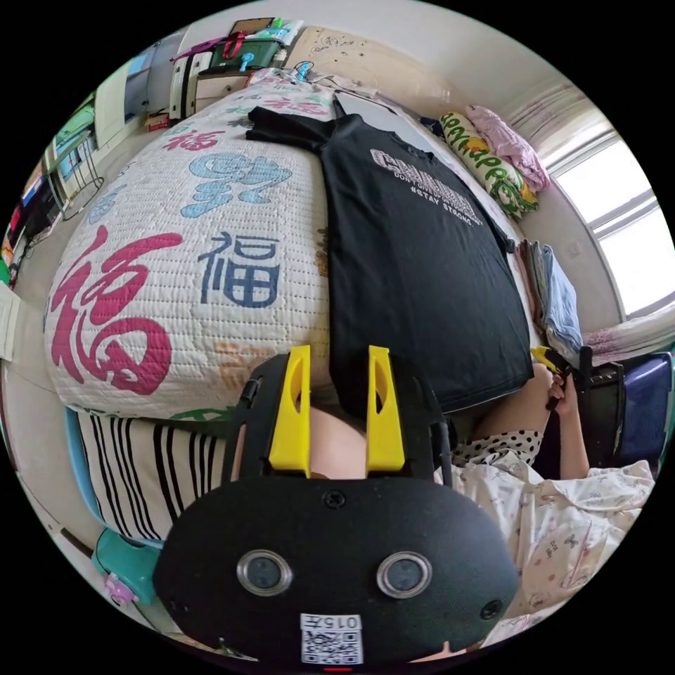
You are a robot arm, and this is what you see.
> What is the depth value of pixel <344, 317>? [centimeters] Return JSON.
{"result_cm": 29.5}
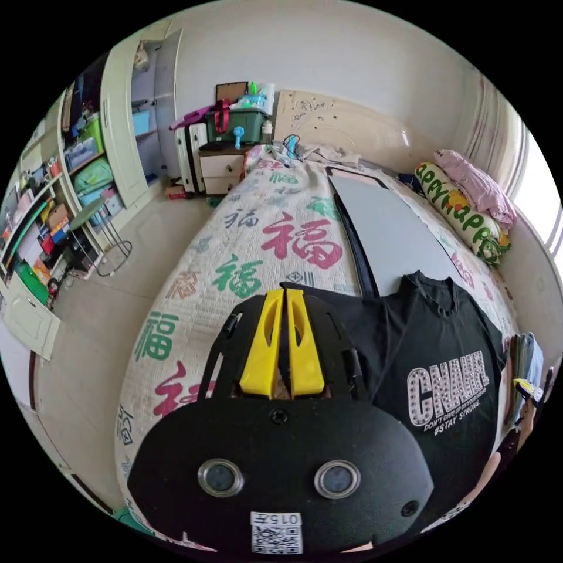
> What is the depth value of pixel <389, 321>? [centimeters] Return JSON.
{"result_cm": 43.2}
